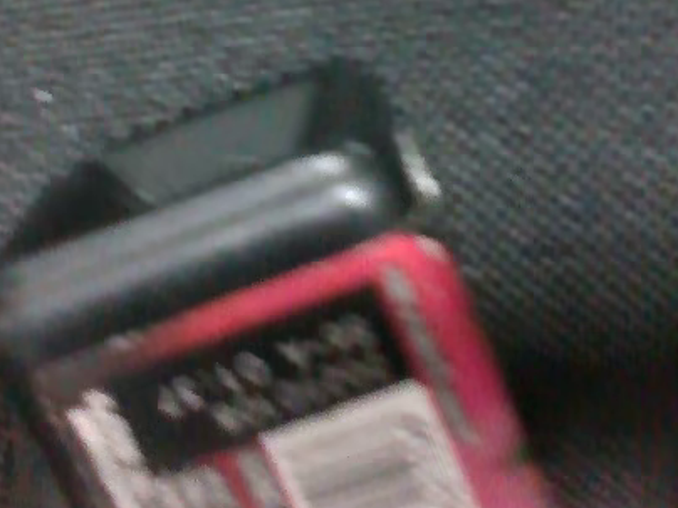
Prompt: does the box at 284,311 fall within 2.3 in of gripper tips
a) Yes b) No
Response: a

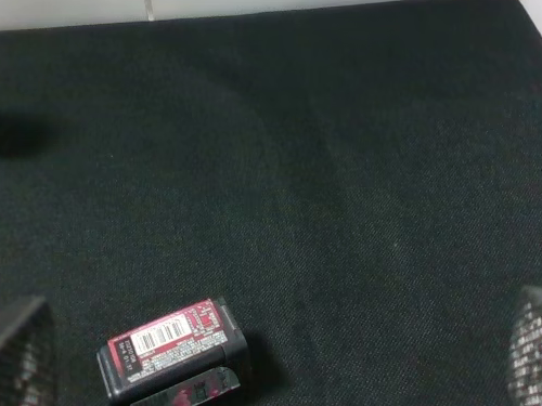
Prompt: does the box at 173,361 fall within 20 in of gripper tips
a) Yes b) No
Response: a

